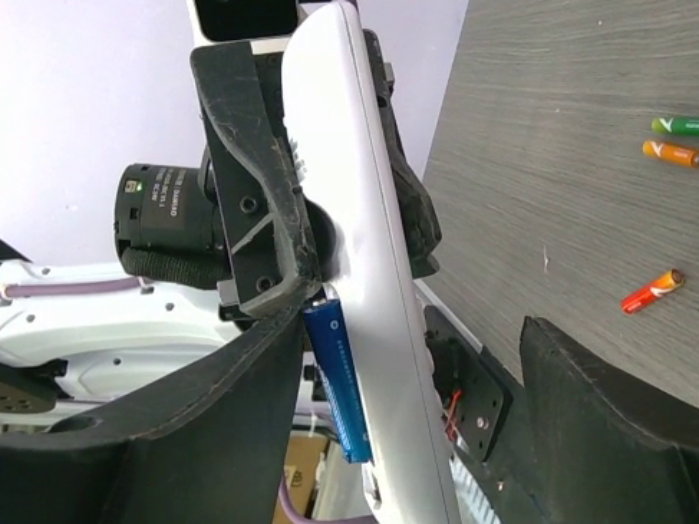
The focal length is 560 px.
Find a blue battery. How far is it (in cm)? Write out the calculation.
Position in the image: (325, 322)
Opposite edges: (320, 304), (360, 462)
Apparent span = sqrt((360 - 320)**2 + (462 - 304)**2) = 163 px
Real span ~ 4.2 cm
Distance = focal length * real span / apparent span = 560 * 4.2 / 163 = 14.4 cm
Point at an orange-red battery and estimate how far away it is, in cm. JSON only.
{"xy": [669, 282], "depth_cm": 31.6}
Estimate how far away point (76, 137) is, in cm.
63.8
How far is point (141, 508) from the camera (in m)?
0.063
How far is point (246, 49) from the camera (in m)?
0.206
